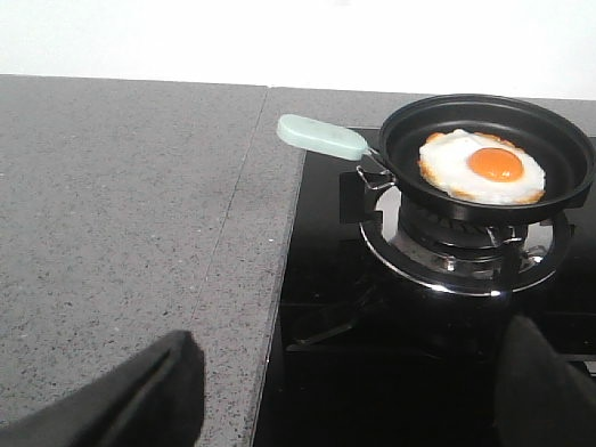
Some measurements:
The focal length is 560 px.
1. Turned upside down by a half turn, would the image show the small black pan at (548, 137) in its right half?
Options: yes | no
no
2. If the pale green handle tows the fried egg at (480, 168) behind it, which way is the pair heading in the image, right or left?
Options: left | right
left
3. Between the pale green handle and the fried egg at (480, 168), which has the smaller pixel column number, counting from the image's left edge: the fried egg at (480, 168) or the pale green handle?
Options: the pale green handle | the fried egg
the pale green handle
